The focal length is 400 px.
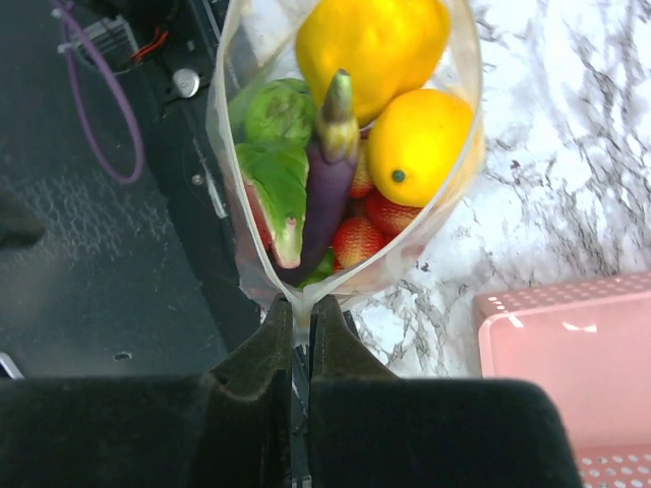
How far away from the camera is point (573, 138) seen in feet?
1.260

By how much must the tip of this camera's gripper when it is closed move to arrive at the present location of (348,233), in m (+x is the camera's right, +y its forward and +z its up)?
(0.019, 0.114, 0.028)

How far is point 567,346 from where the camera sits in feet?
1.379

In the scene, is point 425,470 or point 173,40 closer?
point 425,470

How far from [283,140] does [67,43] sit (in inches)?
14.72

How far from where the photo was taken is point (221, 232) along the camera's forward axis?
44.7 centimetres

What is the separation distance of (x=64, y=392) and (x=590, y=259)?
46.9cm

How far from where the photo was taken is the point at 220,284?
45.8 centimetres

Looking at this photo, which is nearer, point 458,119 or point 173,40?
point 458,119

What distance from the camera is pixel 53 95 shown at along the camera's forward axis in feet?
1.449

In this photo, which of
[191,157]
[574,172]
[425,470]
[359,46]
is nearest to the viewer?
[425,470]

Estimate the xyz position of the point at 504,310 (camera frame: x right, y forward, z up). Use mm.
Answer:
(156, 352, -57)

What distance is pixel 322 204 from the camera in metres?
0.224

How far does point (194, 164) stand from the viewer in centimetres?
43.6

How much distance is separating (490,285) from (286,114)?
0.300 metres

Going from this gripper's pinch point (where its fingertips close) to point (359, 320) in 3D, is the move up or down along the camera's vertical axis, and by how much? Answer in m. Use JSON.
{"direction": "down", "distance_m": 0.063}

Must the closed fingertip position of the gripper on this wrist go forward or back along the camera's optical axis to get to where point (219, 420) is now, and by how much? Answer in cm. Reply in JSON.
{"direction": "back", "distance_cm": 10.9}

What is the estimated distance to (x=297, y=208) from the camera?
17.3cm

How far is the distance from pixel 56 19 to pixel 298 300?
1.594ft

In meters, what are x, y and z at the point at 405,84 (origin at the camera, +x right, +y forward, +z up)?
(0.042, 0.215, 0.088)

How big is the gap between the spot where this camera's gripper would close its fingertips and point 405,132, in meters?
0.104

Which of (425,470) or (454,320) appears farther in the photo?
(454,320)

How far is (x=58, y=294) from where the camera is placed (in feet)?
1.610

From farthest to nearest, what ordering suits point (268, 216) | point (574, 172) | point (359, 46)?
point (574, 172) → point (359, 46) → point (268, 216)

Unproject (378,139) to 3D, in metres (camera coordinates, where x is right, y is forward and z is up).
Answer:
(0.027, 0.211, 0.057)

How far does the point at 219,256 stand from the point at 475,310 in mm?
287

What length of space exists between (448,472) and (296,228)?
145 millimetres
